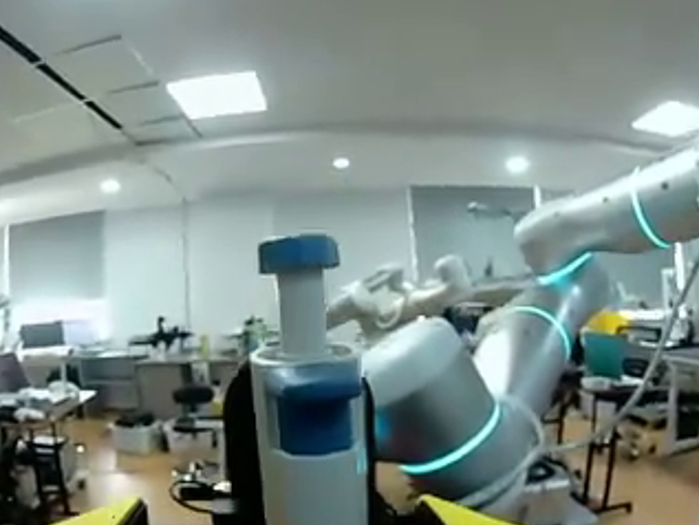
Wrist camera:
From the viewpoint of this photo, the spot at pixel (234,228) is 519.7 cm away.
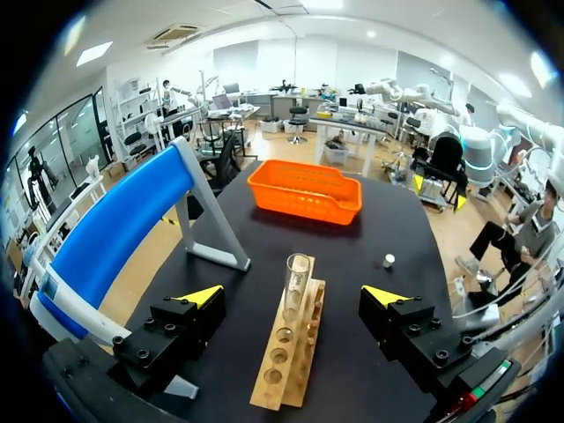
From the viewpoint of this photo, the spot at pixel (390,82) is 166.4 cm away.
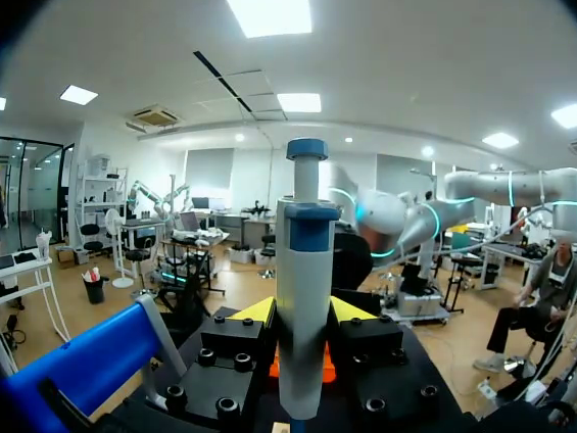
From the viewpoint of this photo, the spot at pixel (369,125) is 341.1 cm away.
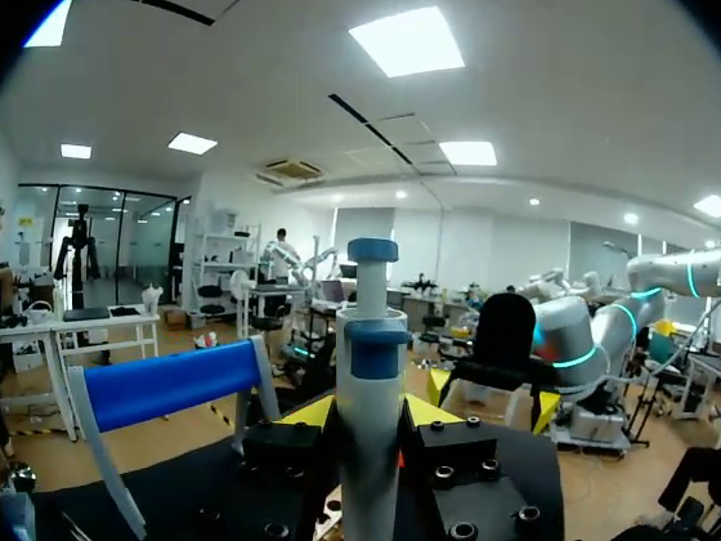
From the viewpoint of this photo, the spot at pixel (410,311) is 419.1 cm away.
